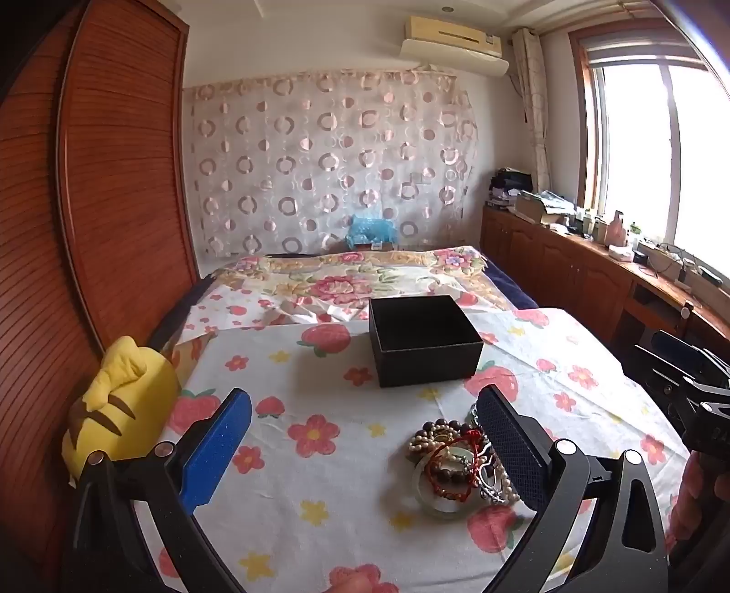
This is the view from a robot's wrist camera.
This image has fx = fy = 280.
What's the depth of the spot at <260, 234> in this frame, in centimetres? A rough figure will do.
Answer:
It's roughly 204 cm from the lens.
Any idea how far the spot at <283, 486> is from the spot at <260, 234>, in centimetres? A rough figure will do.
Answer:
211 cm or so.
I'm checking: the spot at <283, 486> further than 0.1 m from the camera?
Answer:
Yes
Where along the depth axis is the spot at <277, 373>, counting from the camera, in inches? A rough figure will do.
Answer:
Somewhere near 14 in.
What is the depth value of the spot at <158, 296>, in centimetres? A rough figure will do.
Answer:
Around 87 cm.
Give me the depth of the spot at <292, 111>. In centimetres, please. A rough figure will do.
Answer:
The spot at <292, 111> sits about 162 cm away.
